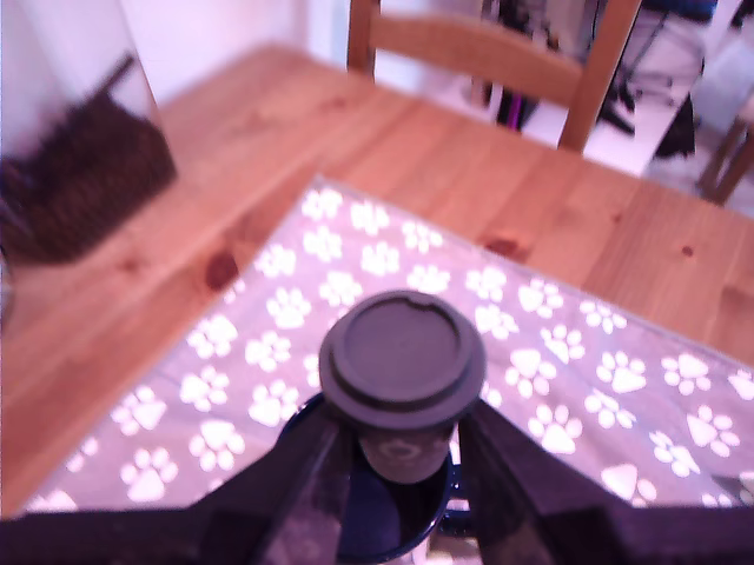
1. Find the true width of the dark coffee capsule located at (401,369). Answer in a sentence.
The dark coffee capsule located at (401,369) has a width of 30 millimeters.
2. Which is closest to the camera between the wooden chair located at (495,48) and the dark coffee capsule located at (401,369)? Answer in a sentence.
When the wooden chair located at (495,48) and the dark coffee capsule located at (401,369) are compared by distance to the camera, the closer is the dark coffee capsule.
